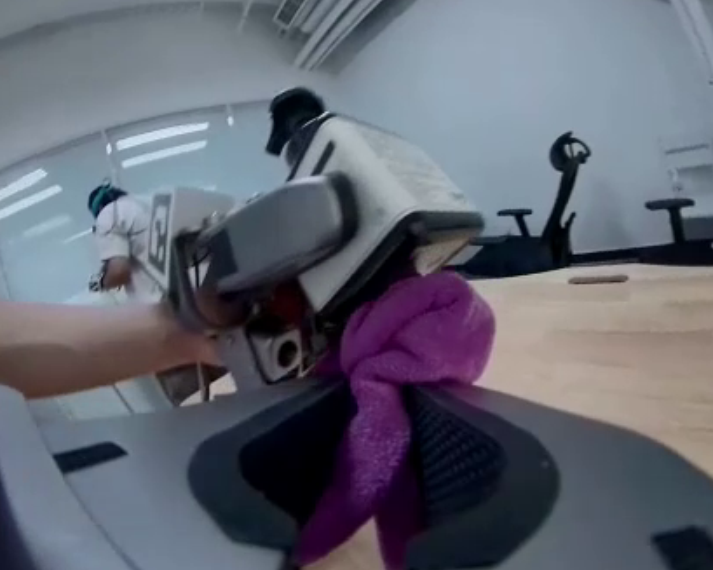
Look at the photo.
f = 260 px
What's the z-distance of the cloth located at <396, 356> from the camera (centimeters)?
10.2 cm
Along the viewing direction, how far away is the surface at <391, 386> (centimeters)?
10.1 cm
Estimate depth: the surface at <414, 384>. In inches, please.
3.9 in
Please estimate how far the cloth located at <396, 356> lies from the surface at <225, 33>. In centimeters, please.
323.9 cm
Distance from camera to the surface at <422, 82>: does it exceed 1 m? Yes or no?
yes
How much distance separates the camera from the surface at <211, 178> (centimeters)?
198.7 cm
